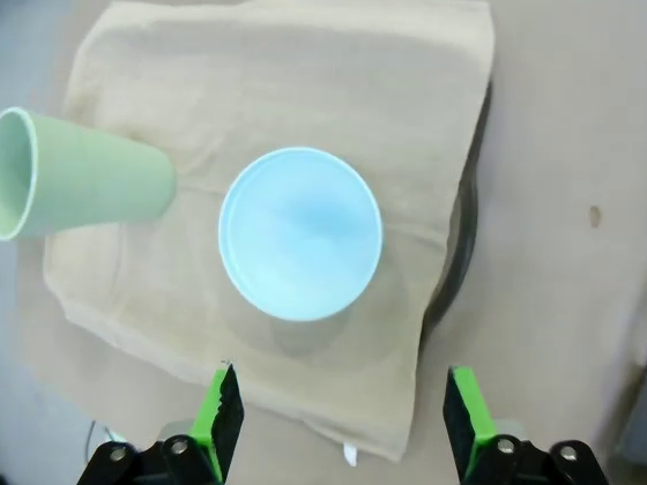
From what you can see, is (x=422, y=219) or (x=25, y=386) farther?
(x=25, y=386)

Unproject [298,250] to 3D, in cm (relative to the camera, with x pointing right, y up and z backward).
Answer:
(-1.6, -0.5, -27.3)

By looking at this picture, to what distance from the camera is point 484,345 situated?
0.29 metres

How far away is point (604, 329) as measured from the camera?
263 mm

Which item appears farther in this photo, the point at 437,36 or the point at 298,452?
the point at 298,452

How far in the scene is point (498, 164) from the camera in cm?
28.2

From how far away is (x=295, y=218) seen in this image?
10.71 inches

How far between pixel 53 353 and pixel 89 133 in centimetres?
33.4

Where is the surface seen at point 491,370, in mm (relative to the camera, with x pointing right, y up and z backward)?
(128, -97, -292)

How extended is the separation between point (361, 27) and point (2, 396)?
9.196 feet

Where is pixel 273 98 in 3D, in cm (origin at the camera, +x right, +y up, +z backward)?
(-4.0, 11.5, -32.0)

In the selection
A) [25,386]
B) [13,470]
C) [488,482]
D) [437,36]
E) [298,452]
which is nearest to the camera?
[488,482]

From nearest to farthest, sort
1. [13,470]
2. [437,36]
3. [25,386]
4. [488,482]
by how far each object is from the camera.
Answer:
1. [488,482]
2. [437,36]
3. [25,386]
4. [13,470]

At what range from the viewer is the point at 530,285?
11.02 inches

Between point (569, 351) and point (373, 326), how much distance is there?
6.06 inches

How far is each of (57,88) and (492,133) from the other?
1.567 ft

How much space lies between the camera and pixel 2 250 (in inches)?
69.08

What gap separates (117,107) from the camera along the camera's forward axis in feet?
1.22

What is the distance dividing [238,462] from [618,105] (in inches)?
18.02

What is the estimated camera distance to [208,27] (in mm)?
321

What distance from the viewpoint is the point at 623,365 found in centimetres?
25.9

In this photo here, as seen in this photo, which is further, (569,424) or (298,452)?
(298,452)

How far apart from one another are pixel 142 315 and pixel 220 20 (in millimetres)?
272
